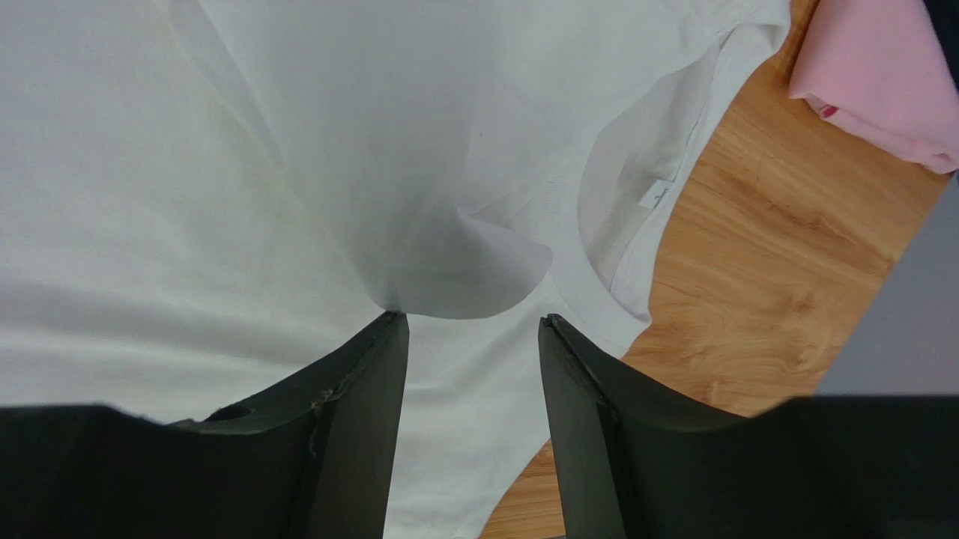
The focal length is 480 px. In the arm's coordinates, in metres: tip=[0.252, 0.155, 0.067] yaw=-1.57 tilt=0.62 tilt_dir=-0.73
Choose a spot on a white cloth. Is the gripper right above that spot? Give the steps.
White cloth: at (291, 165)
Where the gripper would land: (415, 260)
Offset right in the picture ≈ -0.041 m
Offset up in the picture ≈ 0.042 m
Picture right, in the arm's axes = (cos(yaw), sin(yaw)) = (cos(-1.57), sin(-1.57)) = (0.001, -1.000)
Picture up, in the arm's axes = (-sin(yaw), cos(yaw)) = (1.000, 0.001)
Move = offset right · picture right + offset up · picture up = -0.041 · (0.001, -1.000) + 0.042 · (1.000, 0.001) = (0.042, 0.041) m
Goal = tip + move = (0.252, 0.155) + (0.042, 0.041) = (0.294, 0.196) m
Distance to move = √(0.042² + 0.041²) = 0.059 m
Lined up (within 0.02 m)? 0.059 ≥ 0.02, so no
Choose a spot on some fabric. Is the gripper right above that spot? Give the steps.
Fabric: at (870, 73)
Where the gripper would land: (415, 260)
Offset right in the picture ≈ 0.226 m
Offset up in the picture ≈ 0.065 m
Picture right, in the arm's axes = (cos(yaw), sin(yaw)) = (cos(-1.57), sin(-1.57)) = (0.001, -1.000)
Picture up, in the arm's axes = (-sin(yaw), cos(yaw)) = (1.000, 0.001)
Move = offset right · picture right + offset up · picture up = 0.226 · (0.001, -1.000) + 0.065 · (1.000, 0.001) = (0.065, -0.226) m
Goal = tip + move = (0.252, 0.155) + (0.065, -0.226) = (0.317, -0.071) m
Distance to move = √(0.065² + (-0.226)²) = 0.235 m
Lined up (within 0.02 m)? 0.235 ≥ 0.02, so no
